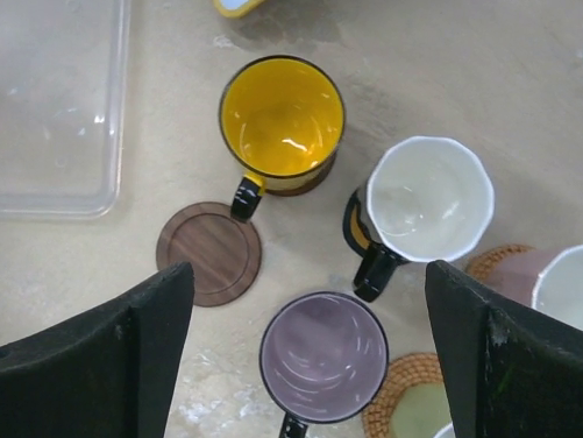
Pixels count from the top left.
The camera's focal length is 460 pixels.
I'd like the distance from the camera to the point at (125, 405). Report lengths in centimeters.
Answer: 9.7 centimeters
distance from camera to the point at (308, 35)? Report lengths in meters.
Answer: 0.420 meters
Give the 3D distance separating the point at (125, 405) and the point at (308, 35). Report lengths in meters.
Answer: 0.388 meters
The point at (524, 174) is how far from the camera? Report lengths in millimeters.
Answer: 411 millimeters
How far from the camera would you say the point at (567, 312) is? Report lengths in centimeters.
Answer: 35.4 centimeters
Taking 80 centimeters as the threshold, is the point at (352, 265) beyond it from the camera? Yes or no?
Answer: no
